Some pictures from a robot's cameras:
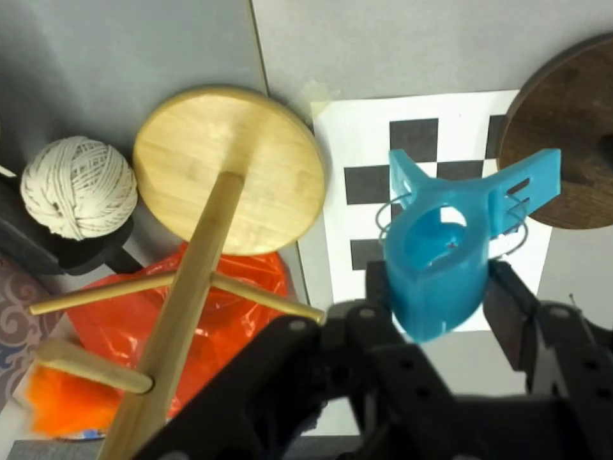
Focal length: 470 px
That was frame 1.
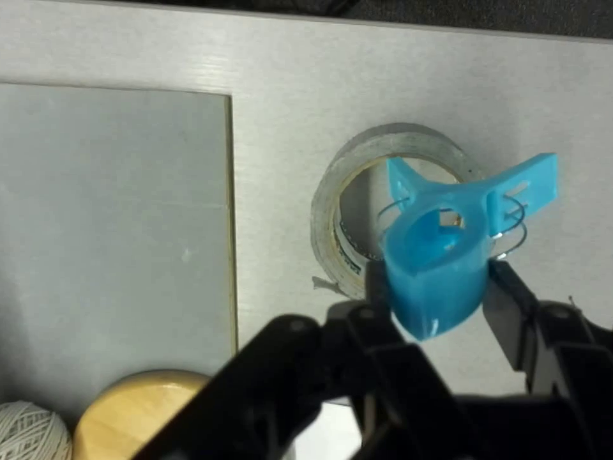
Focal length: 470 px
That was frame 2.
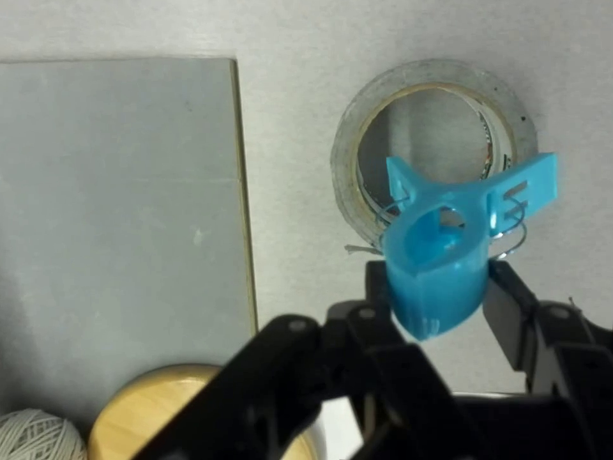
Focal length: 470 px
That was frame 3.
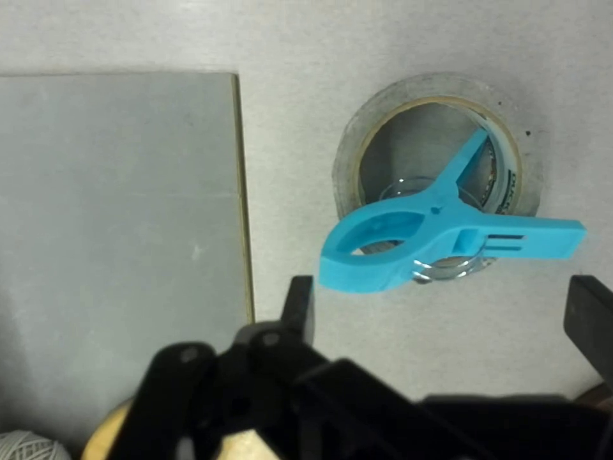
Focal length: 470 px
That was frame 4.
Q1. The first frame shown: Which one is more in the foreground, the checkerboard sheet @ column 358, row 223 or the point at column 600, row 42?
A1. Of the checkerboard sheet @ column 358, row 223 and the point at column 600, row 42, the one in front from the camera's view is the point at column 600, row 42.

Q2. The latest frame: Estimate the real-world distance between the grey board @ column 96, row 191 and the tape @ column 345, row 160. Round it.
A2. A straight line from the grey board @ column 96, row 191 to the tape @ column 345, row 160 would be 16 centimeters long.

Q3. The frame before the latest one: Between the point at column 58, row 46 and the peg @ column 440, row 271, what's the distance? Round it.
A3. A straight line from the point at column 58, row 46 to the peg @ column 440, row 271 would be 25 centimeters long.

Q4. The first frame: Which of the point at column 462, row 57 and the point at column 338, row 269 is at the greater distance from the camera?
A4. Between the point at column 338, row 269 and the point at column 462, row 57, the one that lies farther from the camera is the point at column 338, row 269.

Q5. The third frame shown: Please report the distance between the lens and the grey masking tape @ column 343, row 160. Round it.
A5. The distance between the lens and the grey masking tape @ column 343, row 160 is 22 centimeters.

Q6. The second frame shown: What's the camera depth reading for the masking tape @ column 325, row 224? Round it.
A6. The distance between the lens and the masking tape @ column 325, row 224 is 25 centimeters.

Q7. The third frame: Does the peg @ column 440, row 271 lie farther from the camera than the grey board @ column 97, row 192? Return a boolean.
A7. False

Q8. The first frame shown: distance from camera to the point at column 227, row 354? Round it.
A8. The range from the camera to the point at column 227, row 354 is 48 centimeters.

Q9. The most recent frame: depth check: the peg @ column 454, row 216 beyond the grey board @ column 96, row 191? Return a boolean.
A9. False

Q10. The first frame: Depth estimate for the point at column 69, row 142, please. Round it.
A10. The point at column 69, row 142 has a depth from the camera of 37 centimeters.

